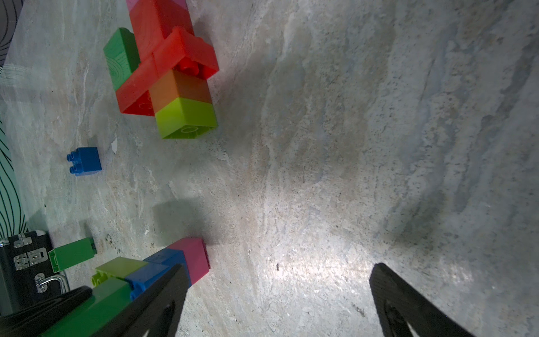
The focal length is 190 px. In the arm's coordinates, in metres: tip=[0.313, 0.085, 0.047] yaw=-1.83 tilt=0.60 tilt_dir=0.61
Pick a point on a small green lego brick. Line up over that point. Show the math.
Small green lego brick: at (186, 118)
Spot straight below the gripper: (304, 237)
Error right in the picture ≈ -0.080 m
Error up in the picture ≈ 0.078 m
Picture right, in the arm's axes = (cos(yaw), sin(yaw)) = (cos(-1.83), sin(-1.83)) = (-0.256, -0.967)
Picture up, in the arm's axes = (-sin(yaw), cos(yaw)) = (0.967, -0.256)
Move = error right × picture right + error up × picture up = -0.080 × (-0.256, -0.967) + 0.078 × (0.967, -0.256) = (0.096, 0.057) m
New position = tip + move = (0.313, 0.085) + (0.096, 0.057) = (0.409, 0.142) m
Length of the move = √(0.096² + 0.057²) = 0.112 m
Lined up before the move (within 0.02 m)? 0.112 ≥ 0.02, so no
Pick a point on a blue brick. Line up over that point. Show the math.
Blue brick: at (85, 156)
Spot straight below the gripper: (304, 237)
Error right in the picture ≈ -0.306 m
Error up in the picture ≈ 0.047 m
Picture right, in the arm's axes = (cos(yaw), sin(yaw)) = (cos(-1.83), sin(-1.83)) = (-0.256, -0.967)
Picture up, in the arm's axes = (-sin(yaw), cos(yaw)) = (0.967, -0.256)
Move = error right × picture right + error up × picture up = -0.306 × (-0.256, -0.967) + 0.047 × (0.967, -0.256) = (0.124, 0.284) m
New position = tip + move = (0.313, 0.085) + (0.124, 0.284) = (0.437, 0.369) m
Length of the move = √(0.124² + 0.284²) = 0.310 m
Lined up before the move (within 0.02 m)? 0.310 ≥ 0.02, so no
